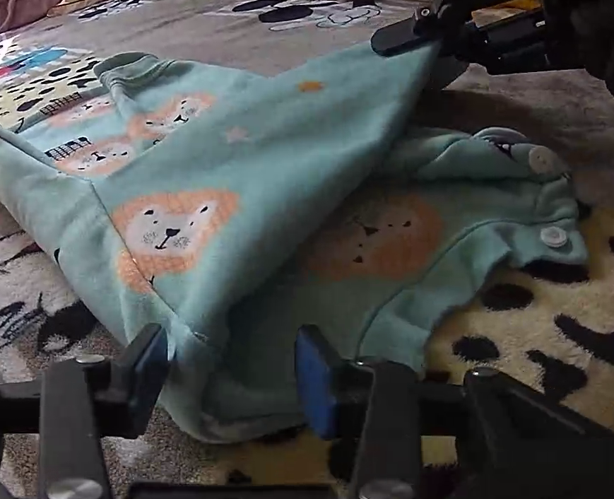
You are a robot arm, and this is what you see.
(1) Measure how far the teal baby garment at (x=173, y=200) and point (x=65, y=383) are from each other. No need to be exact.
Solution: I'd say 141 mm.
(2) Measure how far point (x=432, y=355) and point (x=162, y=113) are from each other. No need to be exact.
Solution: I'd say 245 mm.
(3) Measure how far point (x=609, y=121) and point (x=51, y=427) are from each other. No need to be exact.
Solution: I'd say 351 mm.
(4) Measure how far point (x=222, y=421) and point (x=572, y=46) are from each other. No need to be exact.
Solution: I'd say 265 mm.
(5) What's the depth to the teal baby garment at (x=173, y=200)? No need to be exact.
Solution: Depth: 215 mm.
